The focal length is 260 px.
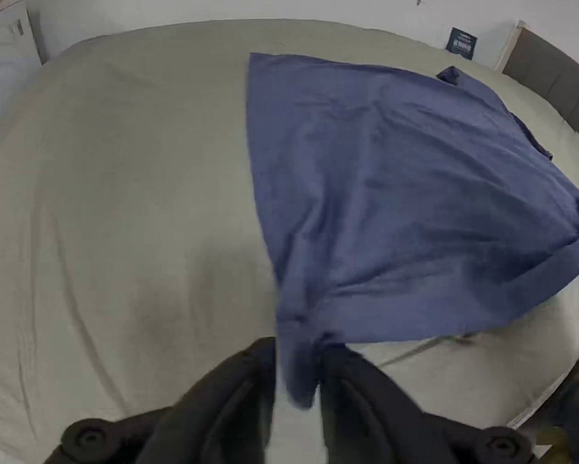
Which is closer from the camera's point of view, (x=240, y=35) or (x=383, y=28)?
(x=240, y=35)

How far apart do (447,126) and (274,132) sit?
0.919 ft

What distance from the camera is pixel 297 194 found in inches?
9.23

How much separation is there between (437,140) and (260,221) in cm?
27.0

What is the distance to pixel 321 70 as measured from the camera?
39.9cm

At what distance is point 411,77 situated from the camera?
415 mm

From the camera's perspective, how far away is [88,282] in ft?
0.565

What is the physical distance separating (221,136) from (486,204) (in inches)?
12.95

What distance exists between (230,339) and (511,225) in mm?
332

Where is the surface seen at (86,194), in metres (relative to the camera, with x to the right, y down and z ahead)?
(-0.215, -0.040, 0.218)

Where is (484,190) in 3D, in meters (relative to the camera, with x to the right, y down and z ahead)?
(0.250, -0.054, 0.268)

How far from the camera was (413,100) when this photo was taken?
37.4 centimetres

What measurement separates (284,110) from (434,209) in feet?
0.719

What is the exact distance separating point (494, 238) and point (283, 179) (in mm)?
242

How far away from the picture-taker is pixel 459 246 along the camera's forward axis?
0.223 metres

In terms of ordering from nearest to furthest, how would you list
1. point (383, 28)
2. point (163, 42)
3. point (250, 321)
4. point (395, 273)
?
point (250, 321) → point (395, 273) → point (163, 42) → point (383, 28)

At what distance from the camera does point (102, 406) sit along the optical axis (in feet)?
0.412

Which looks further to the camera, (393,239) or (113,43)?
(113,43)

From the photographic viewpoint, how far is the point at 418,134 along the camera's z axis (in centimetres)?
31.1

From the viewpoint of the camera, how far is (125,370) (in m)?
0.143

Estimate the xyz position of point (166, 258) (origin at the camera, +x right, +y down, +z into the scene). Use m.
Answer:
(-0.097, 0.021, 0.191)

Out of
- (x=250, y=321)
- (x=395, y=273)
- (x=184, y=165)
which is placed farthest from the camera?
(x=184, y=165)
